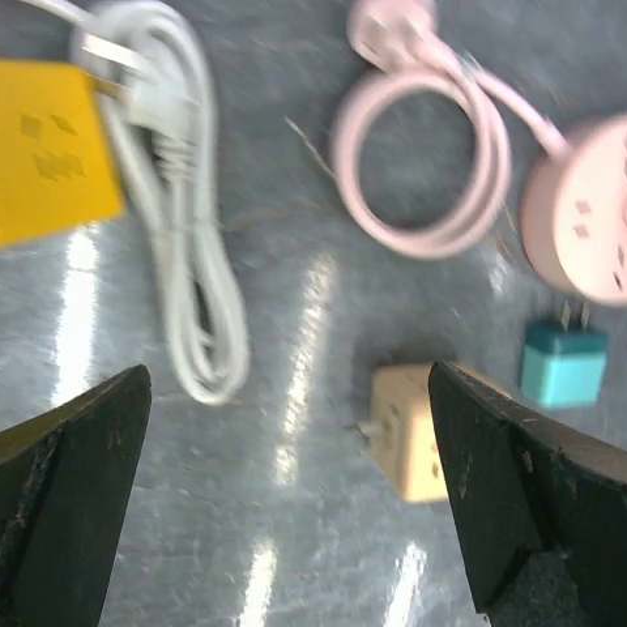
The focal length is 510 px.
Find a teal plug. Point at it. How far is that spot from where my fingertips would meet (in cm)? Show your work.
Where the fingertips would meet: at (289, 379), depth ≈ 14.9 cm
Teal plug: at (564, 355), depth ≈ 29.1 cm
Forward = object depth - fingertip depth = 29.1 - 14.9 = 14.2 cm
Right of the fingertips ≈ 15.6 cm
Down from the fingertips ≈ 0.5 cm
Straight-line distance = sqrt(forward^2 + right^2 + down^2) = sqrt(14.2^2 + 15.6^2 + 0.5^2) = 21.1 cm
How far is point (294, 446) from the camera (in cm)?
29.9
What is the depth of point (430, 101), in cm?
26.4
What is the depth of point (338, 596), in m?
0.334
